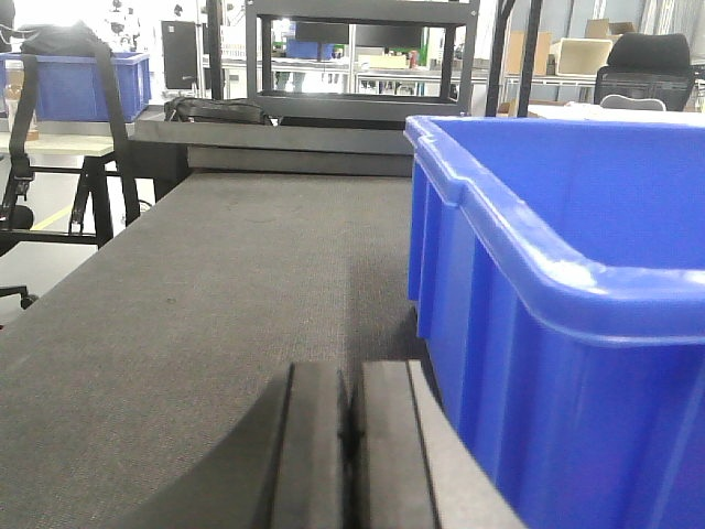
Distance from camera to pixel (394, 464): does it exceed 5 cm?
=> yep
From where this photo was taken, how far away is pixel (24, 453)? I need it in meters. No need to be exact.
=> 0.33
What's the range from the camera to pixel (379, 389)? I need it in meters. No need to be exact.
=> 0.09
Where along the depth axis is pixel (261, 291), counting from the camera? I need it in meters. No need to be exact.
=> 0.55
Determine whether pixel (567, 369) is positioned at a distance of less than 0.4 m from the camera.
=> yep
